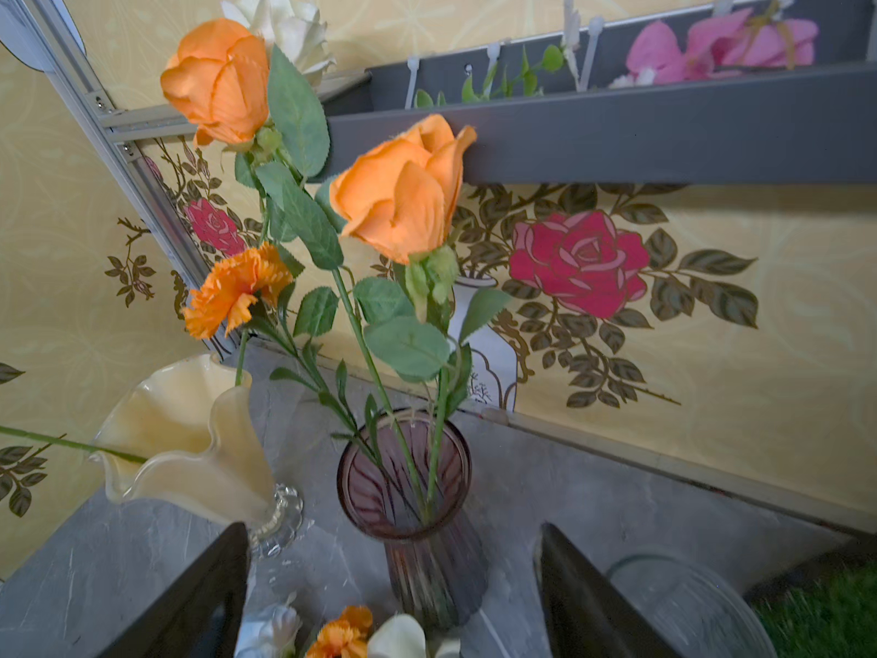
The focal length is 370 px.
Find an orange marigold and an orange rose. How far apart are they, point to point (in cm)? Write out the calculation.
Orange marigold: at (251, 272), depth ≈ 22.4 cm
Orange rose: at (393, 197), depth ≈ 16.3 cm
Gap across the image ≈ 8.8 cm
Depth gap = 22.4 - 16.3 = 6.1 cm
Straight-line distance = √(gap across the image² + depth gap²) = √(8.8² + 6.1²) = 10.7 cm
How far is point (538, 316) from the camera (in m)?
0.423
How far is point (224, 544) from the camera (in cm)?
8.3
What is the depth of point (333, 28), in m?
0.338
